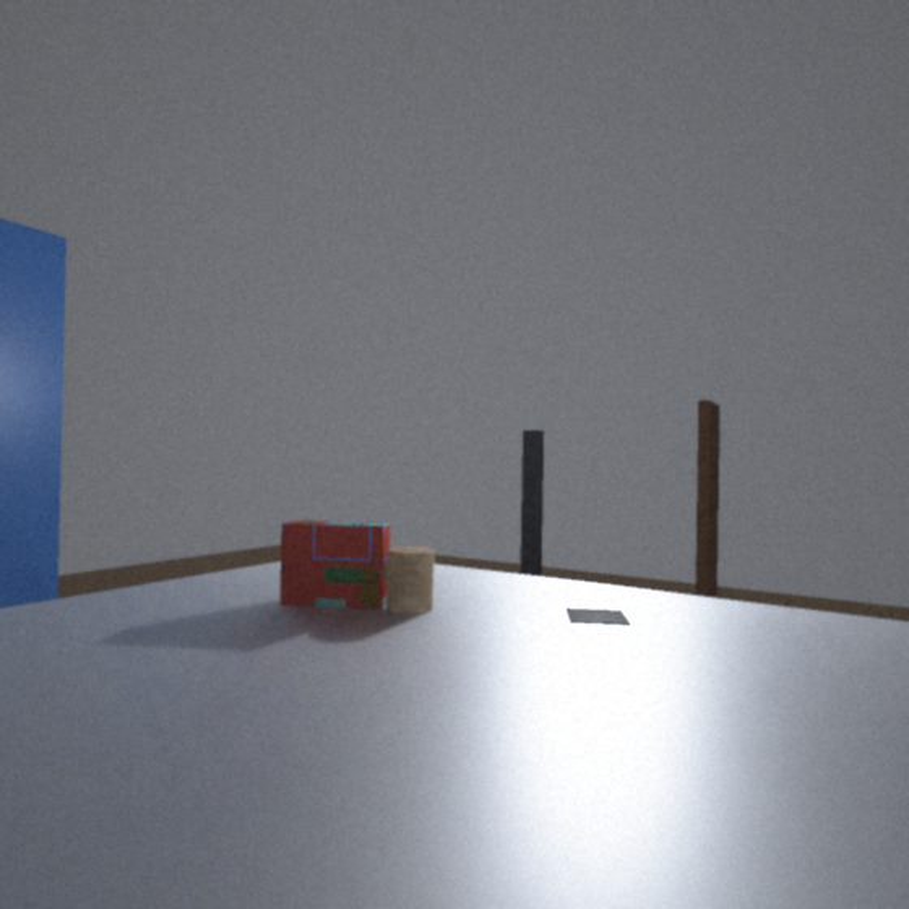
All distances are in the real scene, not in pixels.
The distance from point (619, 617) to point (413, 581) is 0.225 m.
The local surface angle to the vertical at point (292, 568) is 0°.
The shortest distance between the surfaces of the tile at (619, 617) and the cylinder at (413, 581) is 0.148 m.
